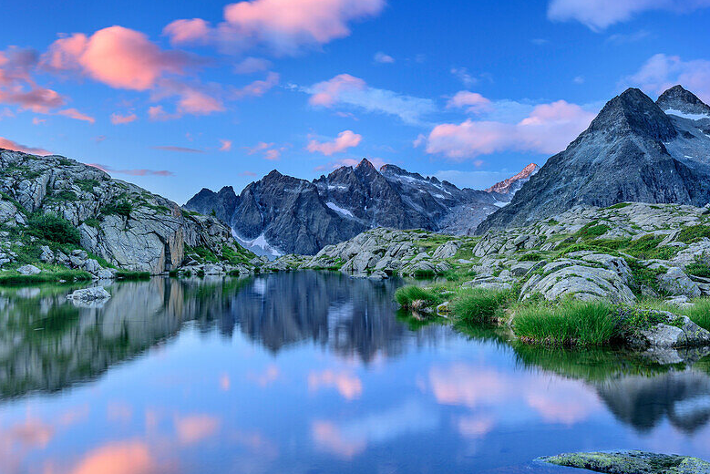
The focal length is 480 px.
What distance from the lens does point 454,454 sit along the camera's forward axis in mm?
11324

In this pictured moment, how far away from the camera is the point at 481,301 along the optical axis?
32087mm

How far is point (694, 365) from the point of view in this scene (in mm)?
18090

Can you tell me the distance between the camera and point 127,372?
2071 cm

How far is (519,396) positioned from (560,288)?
13206mm

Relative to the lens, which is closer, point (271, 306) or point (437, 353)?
point (437, 353)

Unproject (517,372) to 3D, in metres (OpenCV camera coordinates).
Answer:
(6.54, 5.44, 19.13)

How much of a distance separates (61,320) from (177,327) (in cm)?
718

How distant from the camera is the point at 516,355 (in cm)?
2243

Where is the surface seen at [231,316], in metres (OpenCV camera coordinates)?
(-10.19, 6.69, 41.98)

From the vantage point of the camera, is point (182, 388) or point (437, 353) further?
point (437, 353)

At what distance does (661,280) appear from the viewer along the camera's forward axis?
1194 inches

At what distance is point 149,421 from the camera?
1442 centimetres

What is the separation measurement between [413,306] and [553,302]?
18.9m

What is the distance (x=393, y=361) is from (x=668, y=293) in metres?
19.4

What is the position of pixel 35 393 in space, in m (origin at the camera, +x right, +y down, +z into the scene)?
(-10.49, 5.15, 17.14)

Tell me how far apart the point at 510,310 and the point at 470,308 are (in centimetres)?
288

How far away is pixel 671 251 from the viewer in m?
40.5

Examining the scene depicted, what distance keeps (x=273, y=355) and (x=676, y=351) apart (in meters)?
19.1

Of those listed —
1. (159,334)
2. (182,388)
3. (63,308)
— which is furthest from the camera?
(63,308)

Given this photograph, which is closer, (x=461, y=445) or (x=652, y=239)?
(x=461, y=445)

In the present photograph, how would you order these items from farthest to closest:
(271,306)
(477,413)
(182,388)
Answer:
1. (271,306)
2. (182,388)
3. (477,413)

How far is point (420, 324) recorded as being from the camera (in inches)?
1370
